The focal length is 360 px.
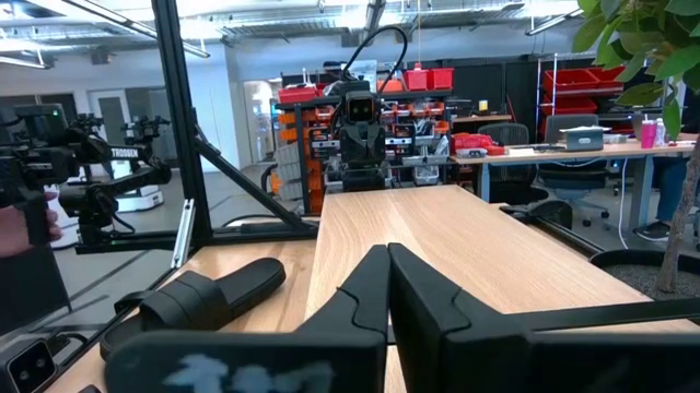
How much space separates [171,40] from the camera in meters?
0.658

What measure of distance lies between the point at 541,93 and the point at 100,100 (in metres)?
5.212

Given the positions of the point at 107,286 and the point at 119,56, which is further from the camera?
the point at 119,56

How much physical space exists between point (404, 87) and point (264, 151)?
10.230ft

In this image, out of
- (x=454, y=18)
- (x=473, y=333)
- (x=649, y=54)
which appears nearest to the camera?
(x=473, y=333)

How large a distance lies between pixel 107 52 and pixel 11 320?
12.789 feet

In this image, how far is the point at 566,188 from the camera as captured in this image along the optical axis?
7.909 feet

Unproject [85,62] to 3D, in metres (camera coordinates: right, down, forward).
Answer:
(-3.331, -1.681, 4.380)

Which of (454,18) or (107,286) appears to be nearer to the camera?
(107,286)

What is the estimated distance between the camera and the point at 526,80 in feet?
12.152

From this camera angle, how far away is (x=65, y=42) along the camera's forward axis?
4316 millimetres

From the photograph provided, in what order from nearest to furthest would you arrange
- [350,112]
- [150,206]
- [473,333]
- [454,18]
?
[473,333], [350,112], [150,206], [454,18]

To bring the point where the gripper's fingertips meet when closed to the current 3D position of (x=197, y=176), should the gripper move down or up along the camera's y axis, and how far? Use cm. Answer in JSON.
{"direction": "up", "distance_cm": 6.0}

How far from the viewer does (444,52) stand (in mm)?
4349

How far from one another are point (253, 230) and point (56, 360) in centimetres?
39.9

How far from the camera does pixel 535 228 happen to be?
70.9 cm

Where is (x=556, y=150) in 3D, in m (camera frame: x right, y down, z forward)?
(1.240, -0.285, 2.135)

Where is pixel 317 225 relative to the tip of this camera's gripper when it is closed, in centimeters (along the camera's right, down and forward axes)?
(-8.2, 4.1, 63.2)

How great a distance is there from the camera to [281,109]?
7.658 feet

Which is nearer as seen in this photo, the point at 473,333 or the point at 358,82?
the point at 473,333

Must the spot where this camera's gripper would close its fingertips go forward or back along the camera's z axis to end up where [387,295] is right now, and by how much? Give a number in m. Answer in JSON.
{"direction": "back", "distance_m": 0.037}

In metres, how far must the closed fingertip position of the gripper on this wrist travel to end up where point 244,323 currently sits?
0.400

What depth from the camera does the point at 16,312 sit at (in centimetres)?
169.9

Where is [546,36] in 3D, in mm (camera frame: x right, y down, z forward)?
(2388, -1974, 4308)

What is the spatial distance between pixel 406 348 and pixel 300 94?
2.361 m

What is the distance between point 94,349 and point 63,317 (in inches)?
75.66

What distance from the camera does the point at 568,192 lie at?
8.083 ft
